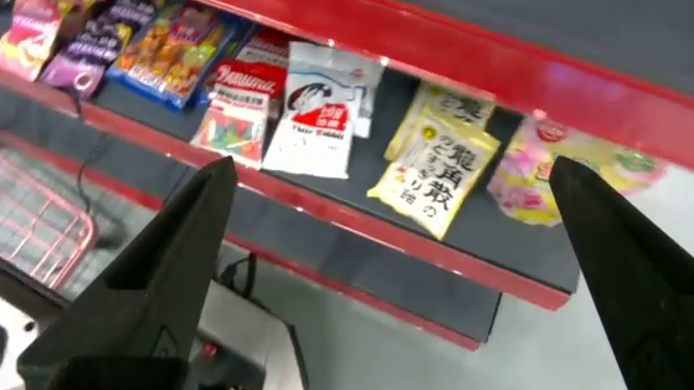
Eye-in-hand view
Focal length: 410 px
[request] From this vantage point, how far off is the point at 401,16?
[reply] About 23.9 cm.
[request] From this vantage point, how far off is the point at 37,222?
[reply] About 119.8 cm.
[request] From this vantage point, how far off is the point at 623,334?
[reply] About 9.0 cm.
